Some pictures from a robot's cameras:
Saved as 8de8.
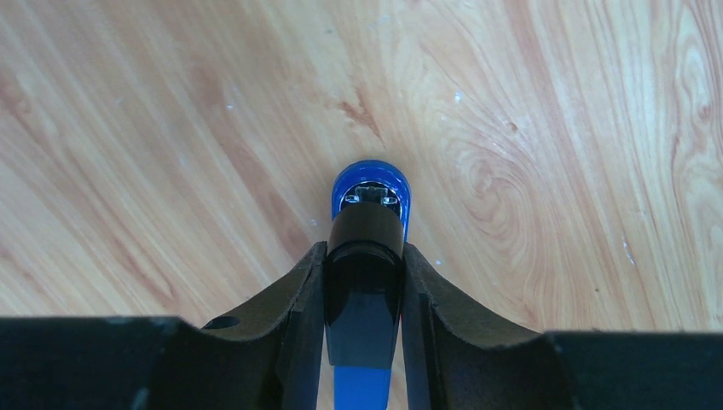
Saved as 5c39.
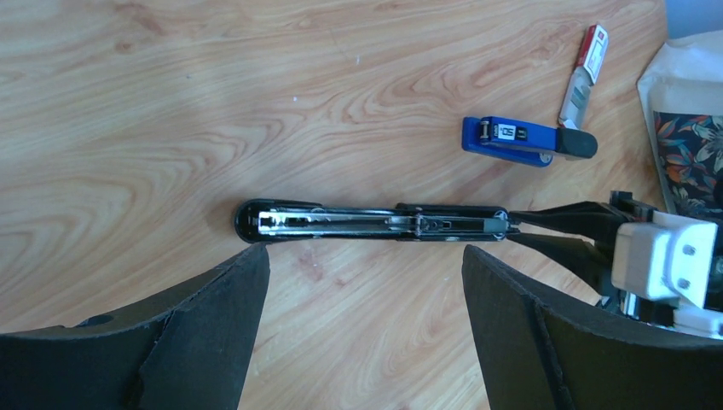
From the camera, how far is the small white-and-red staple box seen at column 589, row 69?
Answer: 46.7 cm.
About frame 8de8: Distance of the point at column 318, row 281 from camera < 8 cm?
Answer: No.
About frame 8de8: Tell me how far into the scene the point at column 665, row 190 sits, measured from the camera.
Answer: 16.3 cm.
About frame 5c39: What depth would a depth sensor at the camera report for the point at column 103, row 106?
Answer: 19.7 cm.
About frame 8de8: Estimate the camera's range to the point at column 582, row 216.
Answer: 17.2 cm.
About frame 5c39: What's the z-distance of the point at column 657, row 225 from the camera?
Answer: 21.9 cm.
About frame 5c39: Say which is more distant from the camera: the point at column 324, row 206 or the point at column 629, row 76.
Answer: The point at column 629, row 76.
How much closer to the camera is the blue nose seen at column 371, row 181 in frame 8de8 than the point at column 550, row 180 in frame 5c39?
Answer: 29.0 cm.
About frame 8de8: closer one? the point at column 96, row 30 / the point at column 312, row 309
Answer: The point at column 312, row 309.
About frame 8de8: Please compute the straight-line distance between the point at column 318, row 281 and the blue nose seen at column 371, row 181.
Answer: 6.2 cm.
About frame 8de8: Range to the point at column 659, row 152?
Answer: 15.8 cm.
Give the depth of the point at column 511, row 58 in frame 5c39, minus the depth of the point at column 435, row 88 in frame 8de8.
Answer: 23.6 cm.
